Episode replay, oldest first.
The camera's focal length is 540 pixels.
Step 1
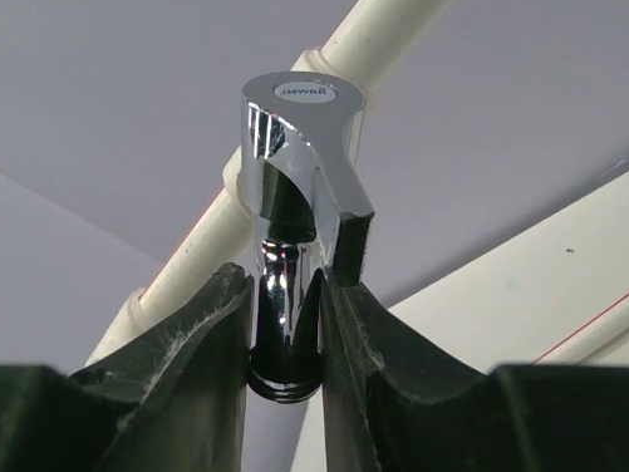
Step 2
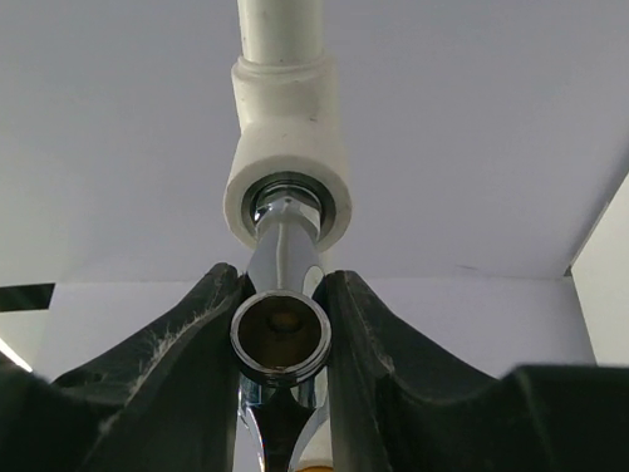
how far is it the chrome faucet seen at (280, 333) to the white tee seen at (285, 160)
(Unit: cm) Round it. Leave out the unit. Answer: 5
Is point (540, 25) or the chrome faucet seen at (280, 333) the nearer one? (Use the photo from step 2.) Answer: chrome faucet seen at (280, 333)
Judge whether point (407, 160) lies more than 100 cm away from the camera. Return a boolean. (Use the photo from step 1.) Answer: false
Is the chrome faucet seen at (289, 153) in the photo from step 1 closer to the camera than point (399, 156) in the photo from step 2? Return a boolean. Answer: true
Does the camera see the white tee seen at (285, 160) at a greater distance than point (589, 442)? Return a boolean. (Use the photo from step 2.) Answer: true
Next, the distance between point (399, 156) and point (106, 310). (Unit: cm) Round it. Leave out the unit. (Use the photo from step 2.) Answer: 60
